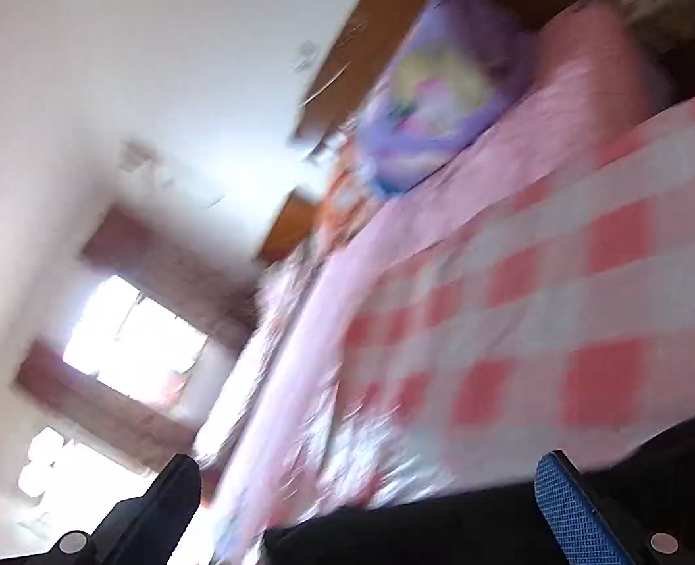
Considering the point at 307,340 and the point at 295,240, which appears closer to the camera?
the point at 307,340

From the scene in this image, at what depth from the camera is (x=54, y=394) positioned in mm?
3069

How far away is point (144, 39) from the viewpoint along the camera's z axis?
2.040 m

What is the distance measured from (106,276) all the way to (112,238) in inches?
16.32

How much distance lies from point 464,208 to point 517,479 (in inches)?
27.74

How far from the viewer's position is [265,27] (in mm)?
1796

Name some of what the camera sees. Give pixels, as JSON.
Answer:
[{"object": "bright window", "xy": [129, 348]}]

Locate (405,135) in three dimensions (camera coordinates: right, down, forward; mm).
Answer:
(168, -447, 1172)

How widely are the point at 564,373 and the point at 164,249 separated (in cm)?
448.8

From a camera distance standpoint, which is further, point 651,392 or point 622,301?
point 622,301

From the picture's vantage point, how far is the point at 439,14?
96.2 centimetres

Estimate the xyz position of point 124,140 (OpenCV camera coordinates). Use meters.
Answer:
(-1.929, -1.302, 3.036)

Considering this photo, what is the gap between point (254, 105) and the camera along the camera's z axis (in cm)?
231.6

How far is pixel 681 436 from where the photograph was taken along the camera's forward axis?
0.121 metres

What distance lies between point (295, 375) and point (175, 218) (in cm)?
321.1

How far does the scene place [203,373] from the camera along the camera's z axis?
4.097 metres

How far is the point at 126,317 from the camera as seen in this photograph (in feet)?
12.698

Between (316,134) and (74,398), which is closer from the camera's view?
(316,134)
